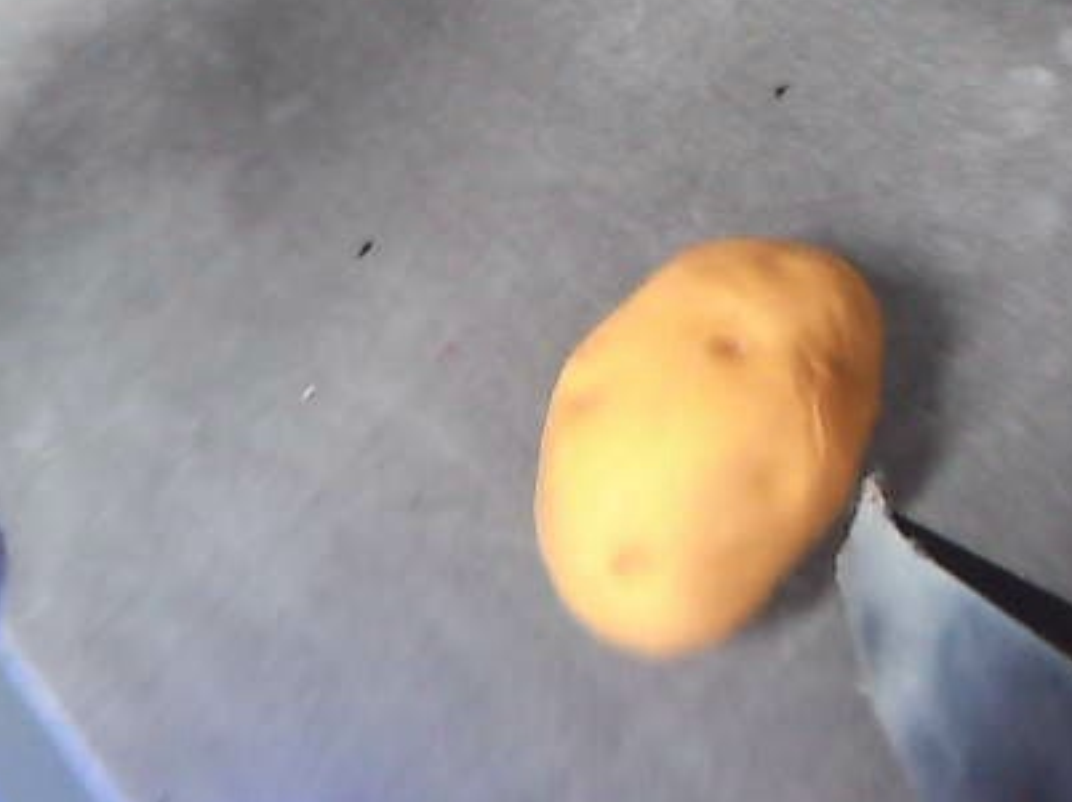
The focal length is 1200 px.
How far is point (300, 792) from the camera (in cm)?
30.2
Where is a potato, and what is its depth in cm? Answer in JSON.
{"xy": [716, 406], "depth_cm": 24.0}
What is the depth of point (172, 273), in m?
0.37
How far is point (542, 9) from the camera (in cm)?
35.4
